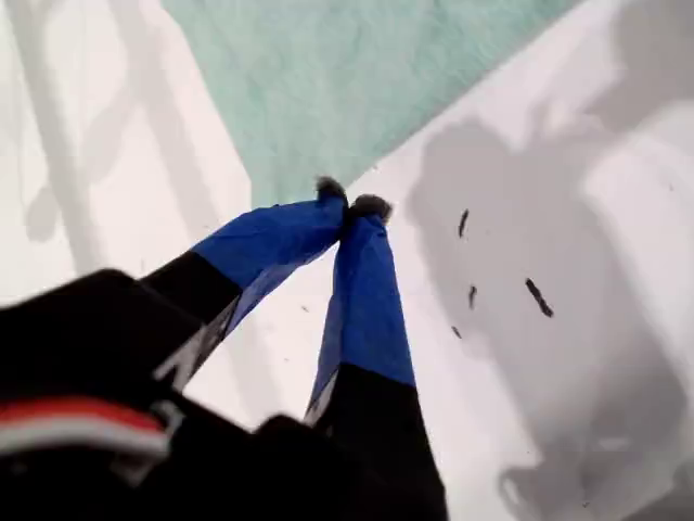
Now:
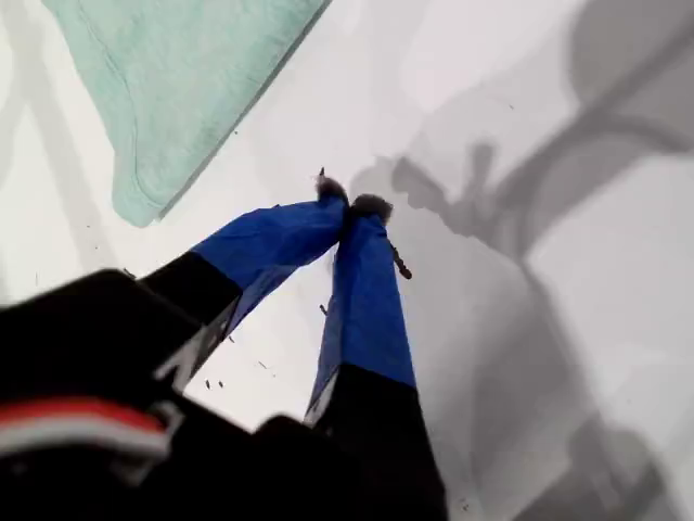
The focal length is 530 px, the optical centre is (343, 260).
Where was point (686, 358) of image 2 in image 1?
out of view
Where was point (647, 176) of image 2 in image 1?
out of view
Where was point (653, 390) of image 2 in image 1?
out of view
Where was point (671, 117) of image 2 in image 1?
out of view
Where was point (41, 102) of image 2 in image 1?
[167, 113]
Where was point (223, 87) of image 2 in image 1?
[374, 132]
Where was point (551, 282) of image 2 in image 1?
out of view
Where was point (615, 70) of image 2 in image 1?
out of view
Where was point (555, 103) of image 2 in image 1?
out of view
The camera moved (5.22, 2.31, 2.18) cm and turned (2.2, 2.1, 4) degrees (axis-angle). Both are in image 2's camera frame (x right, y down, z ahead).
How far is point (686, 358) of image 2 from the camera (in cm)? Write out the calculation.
Same point in image 1: out of view, so can't triangulate
Depth by eye ≈ 14.8 cm
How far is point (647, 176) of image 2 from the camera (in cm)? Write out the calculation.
Same point in image 1: out of view, so can't triangulate
Depth by eye ≈ 14.7 cm
